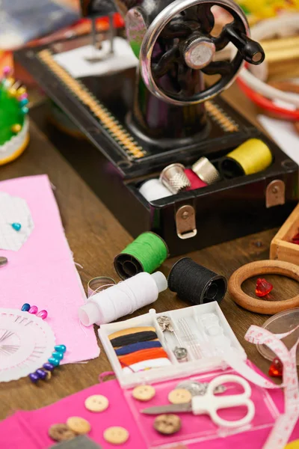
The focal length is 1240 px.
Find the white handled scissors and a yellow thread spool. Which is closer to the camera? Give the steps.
White handled scissors: at (214, 402), depth: about 76.1 cm
Yellow thread spool: at (247, 159), depth: about 90.7 cm
Depths: 76.1 < 90.7
Closer to the camera: white handled scissors
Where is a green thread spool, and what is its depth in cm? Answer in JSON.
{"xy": [141, 255], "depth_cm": 85.5}
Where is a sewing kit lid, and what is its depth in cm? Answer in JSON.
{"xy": [187, 337], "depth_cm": 81.3}
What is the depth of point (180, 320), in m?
0.83
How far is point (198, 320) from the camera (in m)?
0.83
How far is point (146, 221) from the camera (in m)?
0.88
